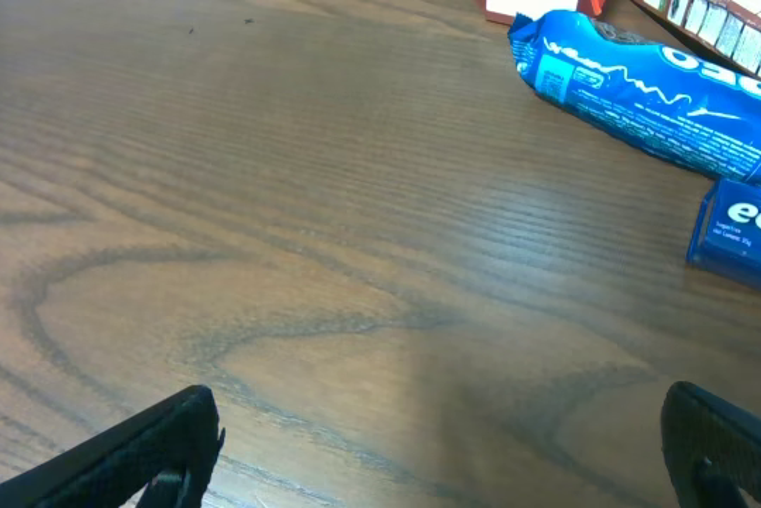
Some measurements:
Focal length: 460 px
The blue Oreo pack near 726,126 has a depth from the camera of 20cm.
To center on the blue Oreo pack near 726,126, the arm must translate right.
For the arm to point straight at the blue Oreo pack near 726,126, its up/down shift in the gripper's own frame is 4cm up.
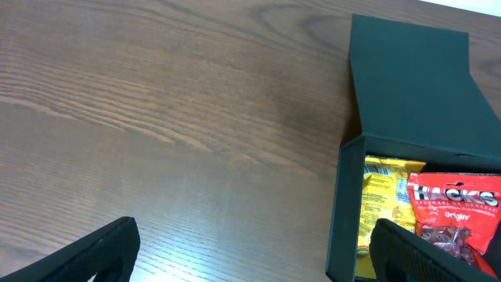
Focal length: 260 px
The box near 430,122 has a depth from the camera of 33cm.
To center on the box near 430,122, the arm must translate right.
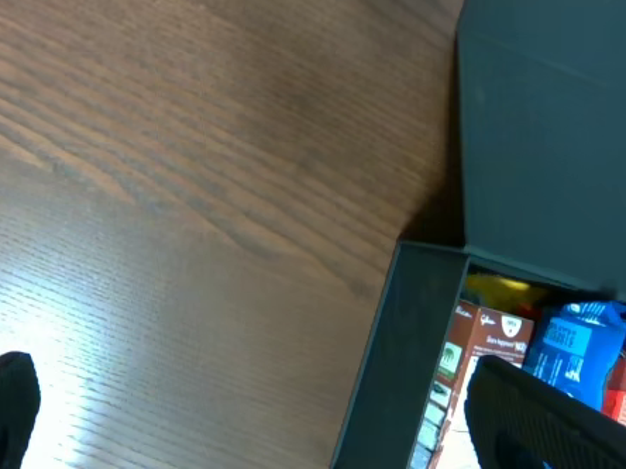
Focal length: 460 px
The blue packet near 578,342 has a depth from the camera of 27cm.
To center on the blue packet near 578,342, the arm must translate right.
